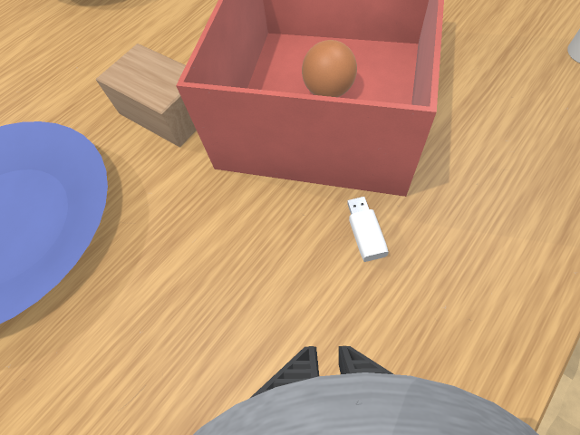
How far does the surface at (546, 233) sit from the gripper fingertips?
Approximately 18.7 cm
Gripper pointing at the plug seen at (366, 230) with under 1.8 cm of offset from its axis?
No
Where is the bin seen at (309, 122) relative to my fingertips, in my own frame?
0.4 cm to the left / 8.7 cm up / 10.0 cm forward
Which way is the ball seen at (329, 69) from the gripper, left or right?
Right
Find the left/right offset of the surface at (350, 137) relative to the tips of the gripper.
2.0 cm to the right
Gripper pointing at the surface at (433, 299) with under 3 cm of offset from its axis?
No
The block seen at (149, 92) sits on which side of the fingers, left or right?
Left
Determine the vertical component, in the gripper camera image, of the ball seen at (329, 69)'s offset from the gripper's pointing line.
12.8 cm up
